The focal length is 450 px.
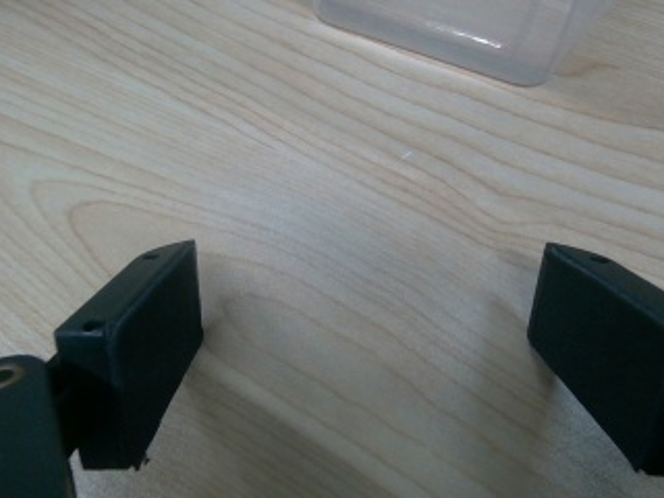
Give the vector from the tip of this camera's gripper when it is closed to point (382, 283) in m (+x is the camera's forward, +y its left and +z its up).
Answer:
(0.003, -0.007, -0.002)

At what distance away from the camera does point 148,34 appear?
0.16m

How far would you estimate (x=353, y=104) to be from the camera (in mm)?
141

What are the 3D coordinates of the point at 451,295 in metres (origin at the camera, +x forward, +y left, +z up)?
(0.114, -0.030, -0.012)

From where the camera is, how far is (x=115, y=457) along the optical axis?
64mm

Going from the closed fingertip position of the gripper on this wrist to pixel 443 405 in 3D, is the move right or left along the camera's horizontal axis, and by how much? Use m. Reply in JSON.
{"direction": "right", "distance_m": 0.019}

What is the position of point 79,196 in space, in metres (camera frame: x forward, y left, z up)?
(0.127, 0.072, 0.015)

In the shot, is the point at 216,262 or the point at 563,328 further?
the point at 216,262

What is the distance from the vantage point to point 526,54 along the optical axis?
151 millimetres

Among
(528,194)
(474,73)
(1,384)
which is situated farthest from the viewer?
(474,73)

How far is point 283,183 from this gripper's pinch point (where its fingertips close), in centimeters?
3.6

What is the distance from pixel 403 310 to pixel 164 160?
81 millimetres

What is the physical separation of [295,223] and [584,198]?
0.08 meters

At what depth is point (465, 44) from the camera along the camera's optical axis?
6.01 inches

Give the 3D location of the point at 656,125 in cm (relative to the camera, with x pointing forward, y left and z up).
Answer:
(13.7, -9.8, 3.7)

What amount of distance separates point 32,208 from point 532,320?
13.6 centimetres

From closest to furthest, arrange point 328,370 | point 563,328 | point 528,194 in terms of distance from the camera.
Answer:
point 563,328, point 328,370, point 528,194

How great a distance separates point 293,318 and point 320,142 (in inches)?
2.16

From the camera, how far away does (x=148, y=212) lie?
0.408 ft

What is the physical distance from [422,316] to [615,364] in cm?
4.5

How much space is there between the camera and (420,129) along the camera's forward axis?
0.14m

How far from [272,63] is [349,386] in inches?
4.21

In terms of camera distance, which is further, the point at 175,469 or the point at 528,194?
the point at 528,194

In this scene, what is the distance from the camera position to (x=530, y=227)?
122 millimetres

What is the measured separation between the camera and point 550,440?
99 millimetres

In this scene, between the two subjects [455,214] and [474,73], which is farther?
[474,73]

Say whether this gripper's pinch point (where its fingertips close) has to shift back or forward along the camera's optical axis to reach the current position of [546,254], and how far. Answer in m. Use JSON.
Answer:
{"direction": "back", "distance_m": 0.024}
